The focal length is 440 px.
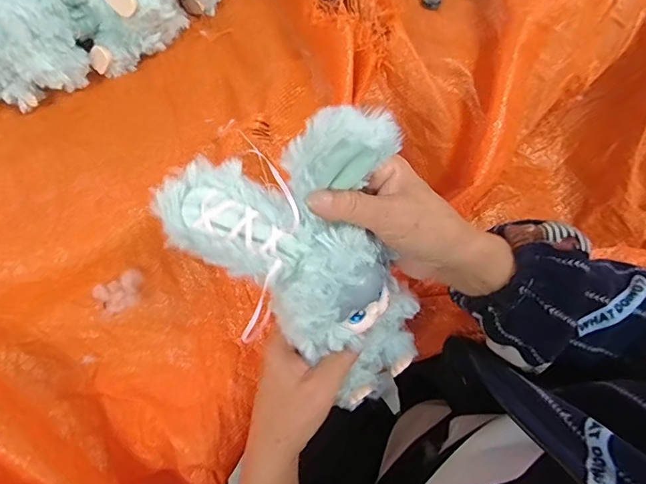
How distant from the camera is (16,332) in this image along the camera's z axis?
14.53 inches

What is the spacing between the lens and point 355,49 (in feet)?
1.256

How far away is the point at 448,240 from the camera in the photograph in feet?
0.937

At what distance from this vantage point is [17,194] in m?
0.365

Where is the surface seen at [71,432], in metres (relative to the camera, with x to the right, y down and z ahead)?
(-0.220, 0.167, 0.377)

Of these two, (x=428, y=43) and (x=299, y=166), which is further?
(x=428, y=43)

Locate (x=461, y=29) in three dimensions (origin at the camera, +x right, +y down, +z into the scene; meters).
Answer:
(0.137, -0.211, 0.446)

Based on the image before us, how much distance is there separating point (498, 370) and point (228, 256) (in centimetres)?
21.2

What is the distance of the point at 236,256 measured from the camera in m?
0.275

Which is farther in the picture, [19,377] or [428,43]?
[428,43]

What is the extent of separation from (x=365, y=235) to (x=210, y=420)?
0.679 feet

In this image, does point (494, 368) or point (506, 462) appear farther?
point (494, 368)

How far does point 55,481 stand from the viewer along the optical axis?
315 mm

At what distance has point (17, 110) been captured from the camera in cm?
39.0

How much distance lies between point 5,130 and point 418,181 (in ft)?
1.205

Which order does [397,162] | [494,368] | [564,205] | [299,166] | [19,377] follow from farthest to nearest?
[564,205], [19,377], [494,368], [397,162], [299,166]

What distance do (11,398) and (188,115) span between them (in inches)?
10.92

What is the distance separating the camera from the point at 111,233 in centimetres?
35.6

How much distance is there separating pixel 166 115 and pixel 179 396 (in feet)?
0.816

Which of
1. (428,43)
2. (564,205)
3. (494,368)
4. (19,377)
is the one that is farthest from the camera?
(564,205)

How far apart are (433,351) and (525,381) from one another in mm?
125

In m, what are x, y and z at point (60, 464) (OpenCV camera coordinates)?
(-0.199, 0.168, 0.326)

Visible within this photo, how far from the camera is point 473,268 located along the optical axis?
0.992ft
